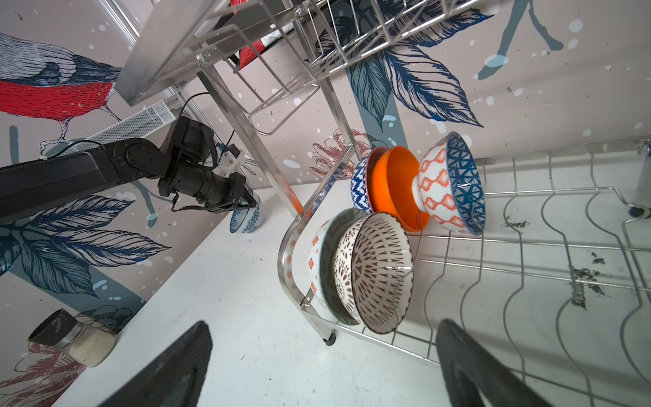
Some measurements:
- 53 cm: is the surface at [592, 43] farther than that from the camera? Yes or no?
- no
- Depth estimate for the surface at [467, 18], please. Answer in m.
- 0.351 m
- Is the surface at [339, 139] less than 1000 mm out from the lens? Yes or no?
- yes
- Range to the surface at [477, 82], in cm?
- 39.4 cm
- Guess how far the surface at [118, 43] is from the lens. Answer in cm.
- 63.2 cm
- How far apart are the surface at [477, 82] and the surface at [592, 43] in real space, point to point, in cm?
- 13.1 cm
